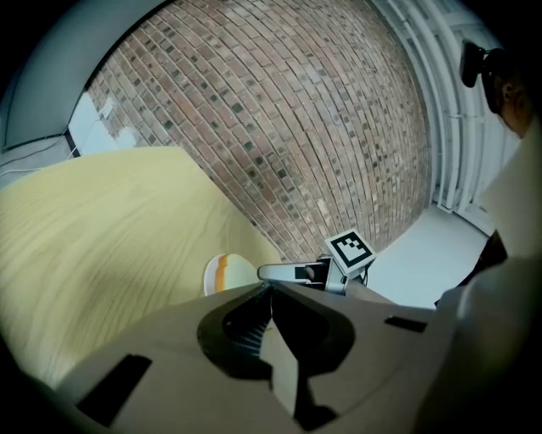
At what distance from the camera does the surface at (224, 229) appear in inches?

About 13.0 in.

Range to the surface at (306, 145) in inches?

About 23.8 in.

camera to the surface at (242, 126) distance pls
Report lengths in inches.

About 20.5 in.

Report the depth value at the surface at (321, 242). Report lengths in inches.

About 37.6 in.

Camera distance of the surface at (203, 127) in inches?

About 19.3 in.

